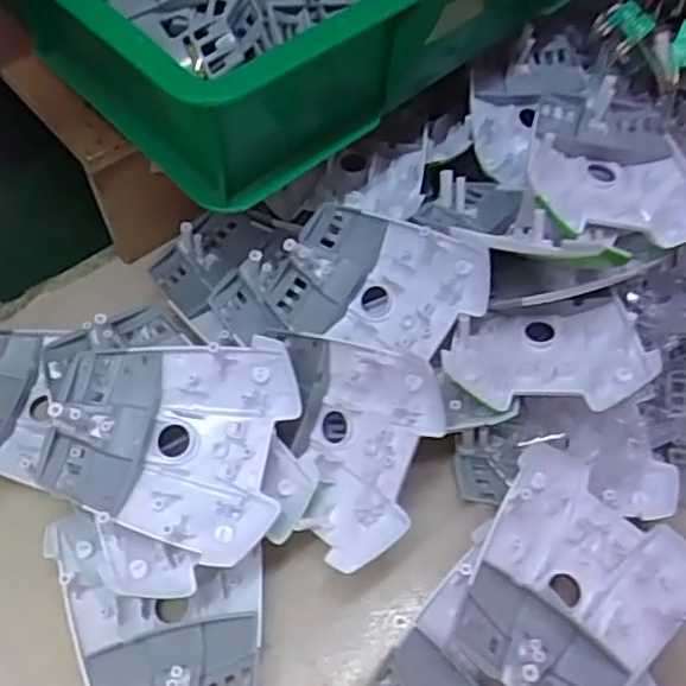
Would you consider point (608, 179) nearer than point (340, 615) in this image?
No

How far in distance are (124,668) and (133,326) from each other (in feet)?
0.574

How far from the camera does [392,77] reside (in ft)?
1.262

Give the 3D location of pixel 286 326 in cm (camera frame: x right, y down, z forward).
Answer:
(-3.1, -0.9, 40.7)

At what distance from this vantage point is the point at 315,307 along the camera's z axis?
1.336 ft

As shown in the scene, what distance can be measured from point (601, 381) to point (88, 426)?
25.1cm

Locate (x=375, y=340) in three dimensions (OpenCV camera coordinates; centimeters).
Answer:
(1.8, -0.2, 39.6)

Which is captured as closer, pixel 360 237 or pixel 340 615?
pixel 340 615

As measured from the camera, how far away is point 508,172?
449mm

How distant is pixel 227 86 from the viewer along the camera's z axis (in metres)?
0.298

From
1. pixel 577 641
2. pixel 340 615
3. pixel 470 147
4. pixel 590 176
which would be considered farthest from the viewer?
pixel 470 147

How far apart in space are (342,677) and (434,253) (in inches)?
8.43

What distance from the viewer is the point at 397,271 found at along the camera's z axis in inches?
15.62

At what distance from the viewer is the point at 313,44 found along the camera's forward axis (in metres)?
0.313

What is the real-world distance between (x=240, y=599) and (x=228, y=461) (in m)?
0.067

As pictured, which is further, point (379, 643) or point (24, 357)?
point (24, 357)

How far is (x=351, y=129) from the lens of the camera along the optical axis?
388 mm

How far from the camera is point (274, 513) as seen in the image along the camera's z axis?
332 mm

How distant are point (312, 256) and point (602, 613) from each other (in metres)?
0.232

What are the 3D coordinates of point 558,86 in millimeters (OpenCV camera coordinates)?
(139, -165, 470)

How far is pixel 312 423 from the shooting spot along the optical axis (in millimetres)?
366

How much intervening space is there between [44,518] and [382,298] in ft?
0.689

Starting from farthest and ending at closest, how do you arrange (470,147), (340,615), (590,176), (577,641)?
(470,147) > (590,176) > (340,615) > (577,641)
